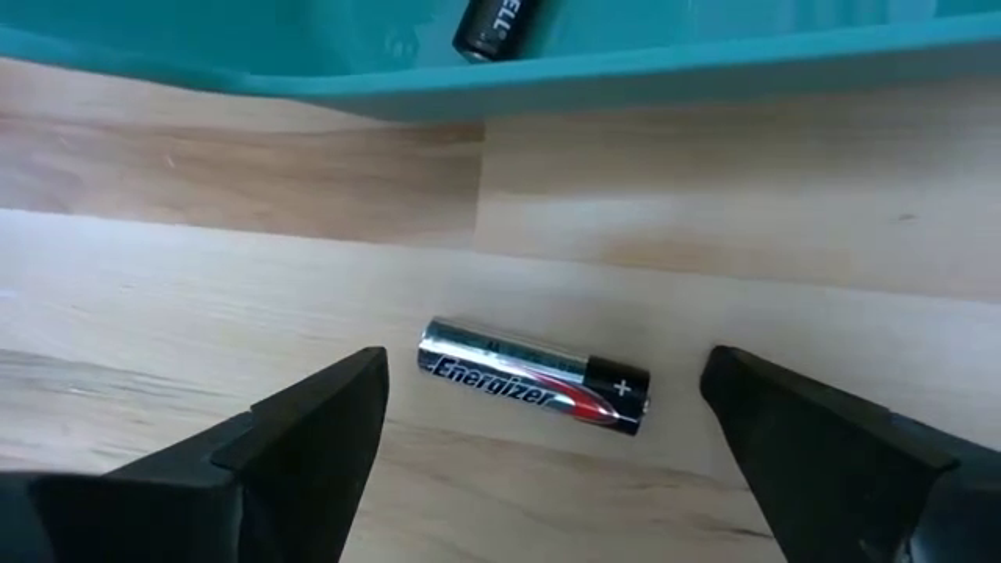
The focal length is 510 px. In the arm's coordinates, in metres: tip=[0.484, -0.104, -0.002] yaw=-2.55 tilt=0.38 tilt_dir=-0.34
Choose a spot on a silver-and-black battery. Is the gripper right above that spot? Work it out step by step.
Silver-and-black battery: pixel (582, 385)
Where the gripper would land: (554, 370)
Error right in the image ≈ 0.007 m
Error up in the image ≈ 0.000 m
Image right, in the arm's axes = (cos(yaw), sin(yaw)) = (cos(-2.55), sin(-2.55)) = (-0.830, -0.558)
Image up, in the arm's axes = (-sin(yaw), cos(yaw)) = (0.558, -0.830)
Move = error right * image right + error up * image up = 0.007 * (-0.830, -0.558) + 0.000 * (0.558, -0.830) = (-0.006, -0.004) m
Target = tip + move = (0.484, -0.104) + (-0.006, -0.004) = (0.478, -0.108) m
Distance to move = sqrt((-0.006)^2 + (-0.004)^2) = 0.007 m
Lined up (within 0.02 m)? 0.007 < 0.02, so yes
